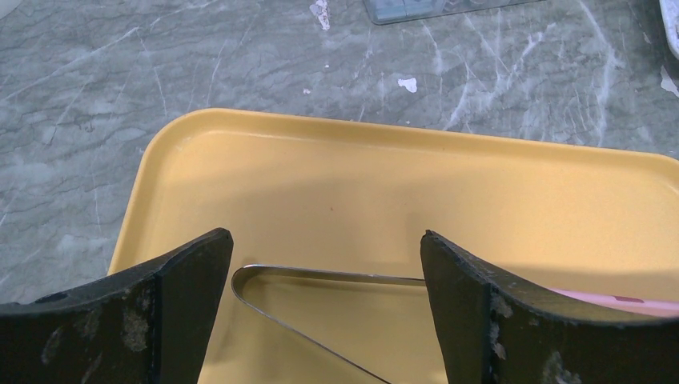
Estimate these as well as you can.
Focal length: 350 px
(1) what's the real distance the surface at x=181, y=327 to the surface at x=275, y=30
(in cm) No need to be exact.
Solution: 19 cm
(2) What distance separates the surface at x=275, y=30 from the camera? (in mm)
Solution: 222 mm
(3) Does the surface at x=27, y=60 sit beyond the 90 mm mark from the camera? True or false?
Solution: true
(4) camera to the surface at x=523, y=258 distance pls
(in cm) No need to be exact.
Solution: 18 cm
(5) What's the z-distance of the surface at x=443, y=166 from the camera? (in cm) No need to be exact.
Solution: 19 cm
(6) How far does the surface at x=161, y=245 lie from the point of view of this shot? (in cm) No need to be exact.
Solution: 17 cm
